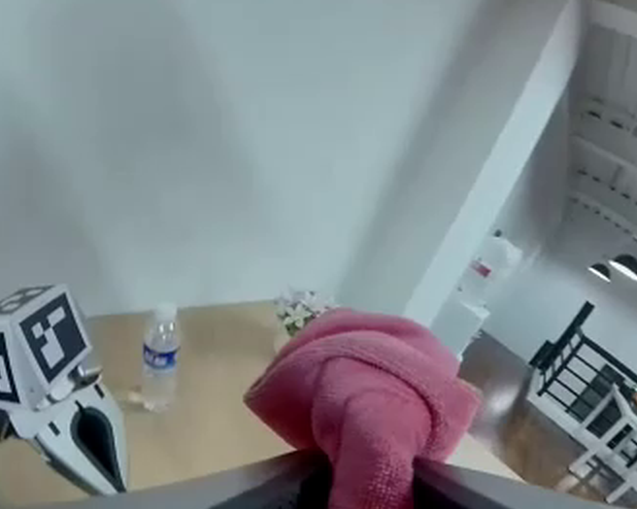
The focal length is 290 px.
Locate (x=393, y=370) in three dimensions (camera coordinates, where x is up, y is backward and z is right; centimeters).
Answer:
(-4.0, -9.4, 2.5)

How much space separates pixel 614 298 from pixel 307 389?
6.200m

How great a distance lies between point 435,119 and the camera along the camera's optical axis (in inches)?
44.97

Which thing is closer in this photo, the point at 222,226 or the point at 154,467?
the point at 154,467

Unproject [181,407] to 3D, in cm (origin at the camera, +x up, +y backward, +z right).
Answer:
(-29.2, -52.5, -28.6)

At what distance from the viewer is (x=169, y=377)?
47.7cm

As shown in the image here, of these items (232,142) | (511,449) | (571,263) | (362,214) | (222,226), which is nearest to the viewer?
(232,142)

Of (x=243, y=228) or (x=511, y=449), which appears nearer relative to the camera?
(x=243, y=228)

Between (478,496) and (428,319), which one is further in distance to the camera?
(428,319)

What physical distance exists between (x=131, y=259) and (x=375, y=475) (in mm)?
773

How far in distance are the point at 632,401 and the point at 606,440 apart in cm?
46.9

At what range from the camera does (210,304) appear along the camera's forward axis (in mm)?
898

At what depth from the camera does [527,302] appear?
4521mm

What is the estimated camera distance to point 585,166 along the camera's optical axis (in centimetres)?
325.5

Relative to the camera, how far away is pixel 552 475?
155.1 centimetres

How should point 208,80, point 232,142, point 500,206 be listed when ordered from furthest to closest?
point 500,206 → point 232,142 → point 208,80

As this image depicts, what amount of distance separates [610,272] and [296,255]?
18.944 ft

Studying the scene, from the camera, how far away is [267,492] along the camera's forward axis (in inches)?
2.49

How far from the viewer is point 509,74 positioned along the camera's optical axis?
0.998 m

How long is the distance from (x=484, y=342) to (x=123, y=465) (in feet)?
15.625

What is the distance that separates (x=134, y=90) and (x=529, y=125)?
1522 mm

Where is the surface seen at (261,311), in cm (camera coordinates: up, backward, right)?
(-18.5, -96.4, -19.3)

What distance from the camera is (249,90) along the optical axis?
679 mm
